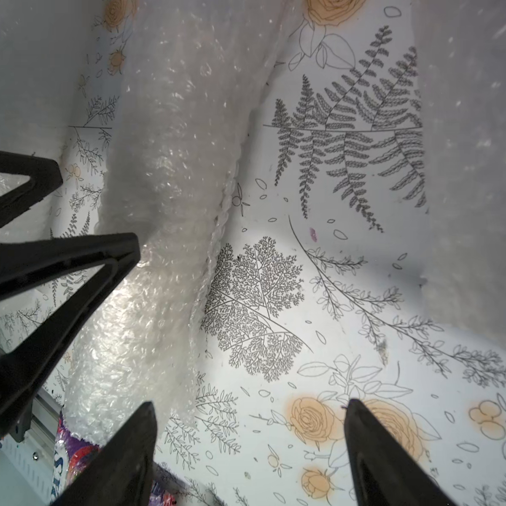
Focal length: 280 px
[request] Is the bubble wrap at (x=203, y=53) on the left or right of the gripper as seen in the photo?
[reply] left
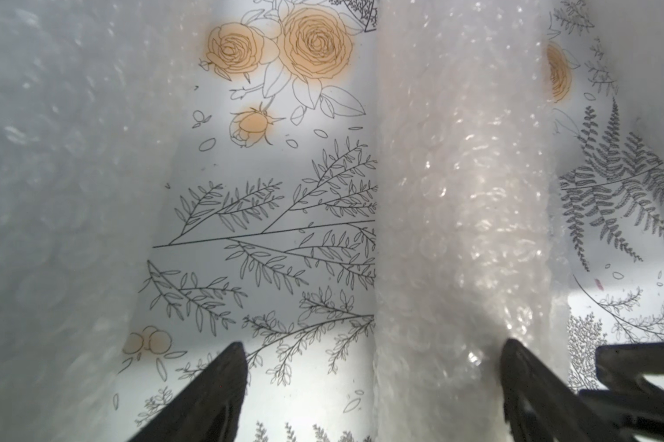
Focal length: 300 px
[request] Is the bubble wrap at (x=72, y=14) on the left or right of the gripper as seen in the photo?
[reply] left
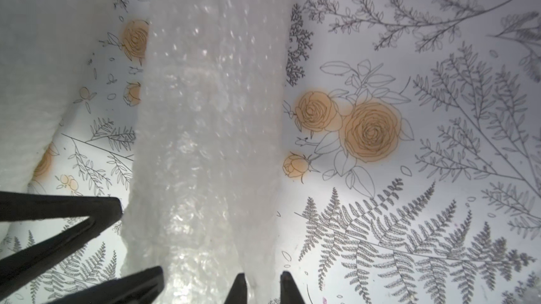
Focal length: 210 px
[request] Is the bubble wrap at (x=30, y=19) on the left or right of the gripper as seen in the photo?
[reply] left
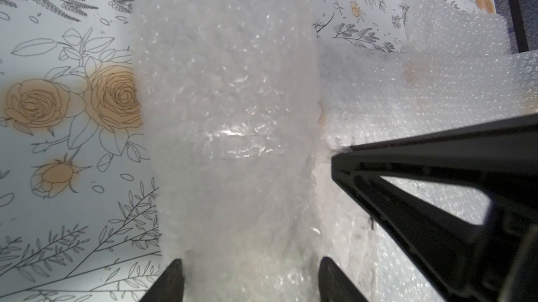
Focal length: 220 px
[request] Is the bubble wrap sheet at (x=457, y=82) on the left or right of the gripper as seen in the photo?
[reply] right
